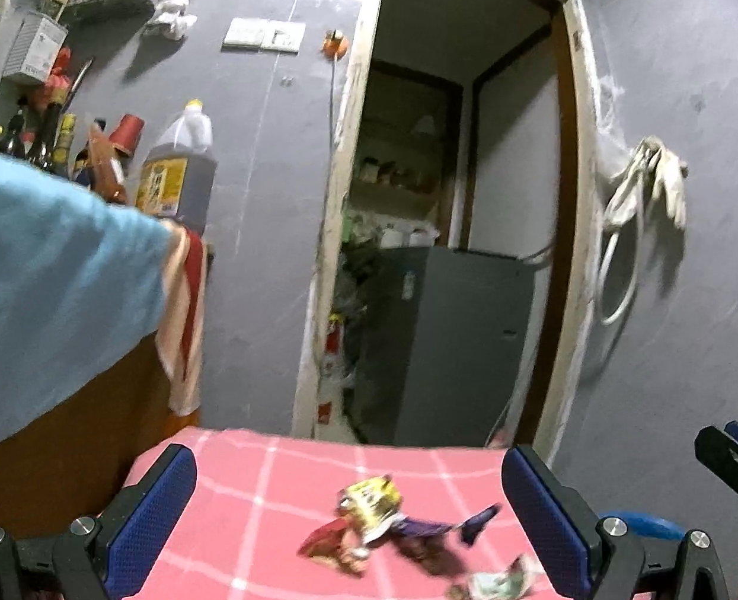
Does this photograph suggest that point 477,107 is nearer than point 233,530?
No

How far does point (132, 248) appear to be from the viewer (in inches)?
9.94

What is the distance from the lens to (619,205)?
76.2cm

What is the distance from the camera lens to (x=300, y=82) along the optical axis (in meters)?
0.674

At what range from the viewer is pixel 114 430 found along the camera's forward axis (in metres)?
0.252

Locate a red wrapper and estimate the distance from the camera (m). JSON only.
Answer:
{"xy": [328, 543], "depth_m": 0.222}

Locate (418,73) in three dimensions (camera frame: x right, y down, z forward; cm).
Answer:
(33.8, -147.3, 200.7)

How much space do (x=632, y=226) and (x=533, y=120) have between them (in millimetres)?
886

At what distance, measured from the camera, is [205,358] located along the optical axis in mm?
675

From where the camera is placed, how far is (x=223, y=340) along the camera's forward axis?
2.240ft

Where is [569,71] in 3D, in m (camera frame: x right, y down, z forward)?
(0.690, -0.804, 0.925)

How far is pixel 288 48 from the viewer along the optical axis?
0.654 m

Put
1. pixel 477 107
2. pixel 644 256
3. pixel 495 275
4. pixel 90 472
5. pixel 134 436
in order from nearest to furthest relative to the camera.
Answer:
pixel 90 472, pixel 134 436, pixel 644 256, pixel 495 275, pixel 477 107

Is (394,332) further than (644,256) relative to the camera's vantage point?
Yes

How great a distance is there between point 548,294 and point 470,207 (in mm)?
1050

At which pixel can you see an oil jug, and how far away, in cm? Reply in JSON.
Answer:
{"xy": [181, 169], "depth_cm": 48.4}

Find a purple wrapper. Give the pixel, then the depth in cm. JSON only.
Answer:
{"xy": [433, 533], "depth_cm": 24.0}

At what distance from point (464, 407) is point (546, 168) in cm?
102.8

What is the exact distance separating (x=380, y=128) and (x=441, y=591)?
2209mm

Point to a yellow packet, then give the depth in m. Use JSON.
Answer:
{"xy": [373, 501], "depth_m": 0.290}

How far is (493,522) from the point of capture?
0.306 metres
